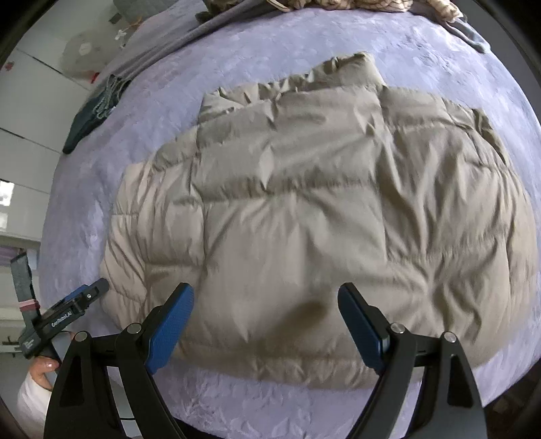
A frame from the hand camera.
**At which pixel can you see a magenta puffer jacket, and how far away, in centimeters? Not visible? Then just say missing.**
missing

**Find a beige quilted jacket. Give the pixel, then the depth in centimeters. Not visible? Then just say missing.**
(x=304, y=209), 13.4cm

